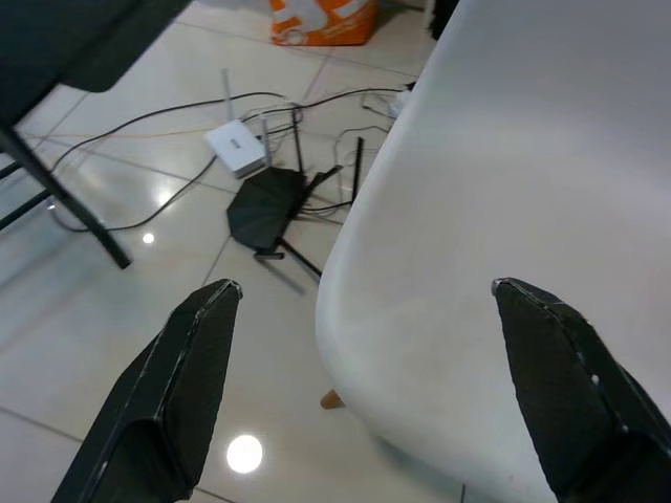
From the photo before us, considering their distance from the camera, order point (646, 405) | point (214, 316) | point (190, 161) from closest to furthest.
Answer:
point (646, 405)
point (214, 316)
point (190, 161)

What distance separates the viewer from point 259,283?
0.868 m

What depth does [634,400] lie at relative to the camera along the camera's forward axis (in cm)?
6.8

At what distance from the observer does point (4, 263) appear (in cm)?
87.1

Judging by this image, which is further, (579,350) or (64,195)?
(64,195)

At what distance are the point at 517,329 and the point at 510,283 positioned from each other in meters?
0.011

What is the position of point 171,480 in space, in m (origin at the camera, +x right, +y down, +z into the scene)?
(-0.029, 0.040, 0.073)

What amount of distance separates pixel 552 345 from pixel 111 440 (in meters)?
0.078

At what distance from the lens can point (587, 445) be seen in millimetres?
71

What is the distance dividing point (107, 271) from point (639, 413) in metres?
0.957

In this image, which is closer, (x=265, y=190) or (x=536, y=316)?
(x=536, y=316)

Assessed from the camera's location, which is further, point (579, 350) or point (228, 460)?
point (228, 460)

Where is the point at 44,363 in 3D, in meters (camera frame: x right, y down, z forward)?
(-0.557, 0.212, 0.795)

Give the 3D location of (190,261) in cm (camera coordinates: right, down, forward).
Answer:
(-31.3, 2.4, 88.5)

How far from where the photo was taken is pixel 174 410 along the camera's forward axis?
71 millimetres

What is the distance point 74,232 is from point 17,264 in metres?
0.124

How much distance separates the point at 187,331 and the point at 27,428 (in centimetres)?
90.8

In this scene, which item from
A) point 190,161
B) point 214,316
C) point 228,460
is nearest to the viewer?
point 214,316

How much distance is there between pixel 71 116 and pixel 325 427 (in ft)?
3.198

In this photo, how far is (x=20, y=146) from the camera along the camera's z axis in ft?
2.211

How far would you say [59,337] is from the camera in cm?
81.2

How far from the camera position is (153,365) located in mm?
73

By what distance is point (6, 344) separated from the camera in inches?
31.77
